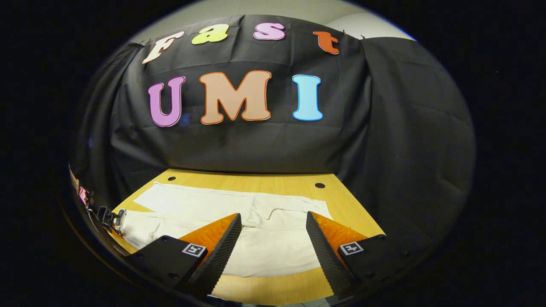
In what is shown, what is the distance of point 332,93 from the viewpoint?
59.3cm

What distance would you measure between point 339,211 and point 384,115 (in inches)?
24.53

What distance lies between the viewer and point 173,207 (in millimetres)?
406

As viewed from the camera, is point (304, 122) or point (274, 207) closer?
point (274, 207)

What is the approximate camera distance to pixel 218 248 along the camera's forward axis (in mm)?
74

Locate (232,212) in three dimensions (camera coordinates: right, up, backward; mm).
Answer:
(-145, -218, -425)

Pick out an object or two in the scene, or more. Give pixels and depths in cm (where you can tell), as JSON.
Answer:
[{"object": "table", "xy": [277, 290]}, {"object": "black cloth wall", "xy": [384, 140], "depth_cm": 56.6}, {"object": "trousers", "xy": [266, 241], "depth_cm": 30.8}]

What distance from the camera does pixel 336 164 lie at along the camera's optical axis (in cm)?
75.1

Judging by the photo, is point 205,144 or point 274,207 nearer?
point 274,207

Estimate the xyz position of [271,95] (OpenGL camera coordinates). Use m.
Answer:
(-0.013, 0.321, -0.567)

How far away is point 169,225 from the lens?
1.039 feet

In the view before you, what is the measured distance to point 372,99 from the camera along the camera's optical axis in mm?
597

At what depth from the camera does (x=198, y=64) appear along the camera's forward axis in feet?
1.425

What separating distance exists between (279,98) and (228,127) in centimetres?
28.5

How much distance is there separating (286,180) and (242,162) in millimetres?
252

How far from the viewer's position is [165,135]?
0.554 meters

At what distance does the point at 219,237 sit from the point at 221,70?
691 millimetres

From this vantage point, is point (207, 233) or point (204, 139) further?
point (204, 139)
